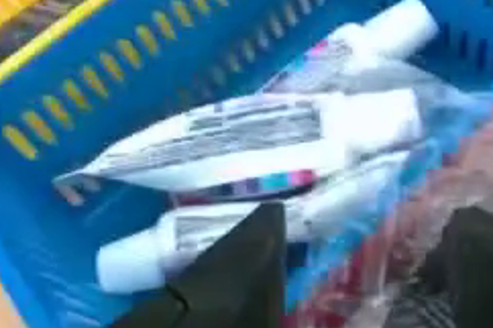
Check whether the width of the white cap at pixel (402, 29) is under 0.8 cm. Nope.
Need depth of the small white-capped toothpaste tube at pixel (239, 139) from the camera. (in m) 0.173 m.
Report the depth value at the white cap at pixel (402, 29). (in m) 0.193 m.
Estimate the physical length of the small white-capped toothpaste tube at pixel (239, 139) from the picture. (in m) 0.085 m.
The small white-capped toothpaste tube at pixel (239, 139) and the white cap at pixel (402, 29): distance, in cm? 5.9 cm.
